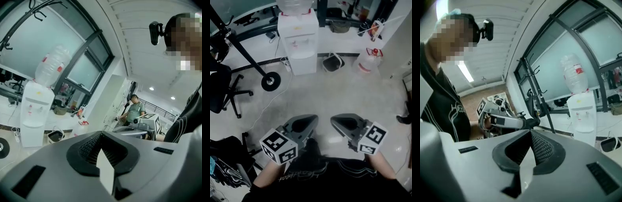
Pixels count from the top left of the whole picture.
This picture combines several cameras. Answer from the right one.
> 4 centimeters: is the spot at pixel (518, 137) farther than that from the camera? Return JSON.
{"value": true}
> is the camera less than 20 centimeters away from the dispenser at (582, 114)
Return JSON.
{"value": false}
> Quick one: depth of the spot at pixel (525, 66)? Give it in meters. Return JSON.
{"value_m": 2.033}
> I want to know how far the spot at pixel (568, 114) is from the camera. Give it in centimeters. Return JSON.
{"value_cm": 99.5}
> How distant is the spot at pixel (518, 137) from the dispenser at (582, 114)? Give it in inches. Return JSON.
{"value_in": 29.6}
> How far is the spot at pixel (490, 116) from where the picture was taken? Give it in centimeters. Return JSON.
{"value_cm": 17.1}
